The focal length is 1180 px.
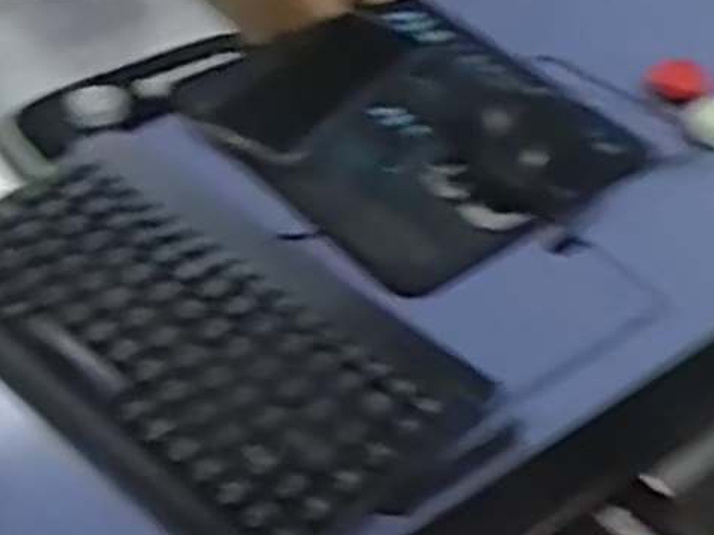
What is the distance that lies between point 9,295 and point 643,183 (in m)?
0.364

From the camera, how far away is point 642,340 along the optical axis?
60.8cm

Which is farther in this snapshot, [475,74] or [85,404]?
[475,74]

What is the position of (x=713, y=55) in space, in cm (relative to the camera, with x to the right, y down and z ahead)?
(24.6, -14.7, 80.8)

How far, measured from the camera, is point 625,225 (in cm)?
67.6

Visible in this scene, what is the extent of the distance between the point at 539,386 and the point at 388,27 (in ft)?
1.086

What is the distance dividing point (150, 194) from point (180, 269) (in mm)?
60

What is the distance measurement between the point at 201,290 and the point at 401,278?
0.357 feet

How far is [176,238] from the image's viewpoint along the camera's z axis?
623 mm

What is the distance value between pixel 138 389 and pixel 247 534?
9.5 cm

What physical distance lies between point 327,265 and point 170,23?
63.1 centimetres

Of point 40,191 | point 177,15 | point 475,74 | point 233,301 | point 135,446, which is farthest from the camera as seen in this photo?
point 177,15

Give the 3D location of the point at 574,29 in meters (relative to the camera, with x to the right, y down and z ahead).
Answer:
(0.153, -0.168, 0.833)

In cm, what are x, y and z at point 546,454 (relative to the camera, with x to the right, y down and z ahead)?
(9.0, 8.9, 55.5)

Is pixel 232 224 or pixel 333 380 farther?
pixel 232 224

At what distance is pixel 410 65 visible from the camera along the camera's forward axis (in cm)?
78.0

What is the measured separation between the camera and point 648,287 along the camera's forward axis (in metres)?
0.644

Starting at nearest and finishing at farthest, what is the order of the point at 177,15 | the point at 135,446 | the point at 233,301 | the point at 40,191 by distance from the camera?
the point at 135,446 < the point at 233,301 < the point at 40,191 < the point at 177,15

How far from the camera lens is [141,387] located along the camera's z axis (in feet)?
1.834

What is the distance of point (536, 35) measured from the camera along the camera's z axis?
834 mm

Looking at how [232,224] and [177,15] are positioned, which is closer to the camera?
[232,224]

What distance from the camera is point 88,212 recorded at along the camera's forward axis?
643mm

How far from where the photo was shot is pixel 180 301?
59.4cm
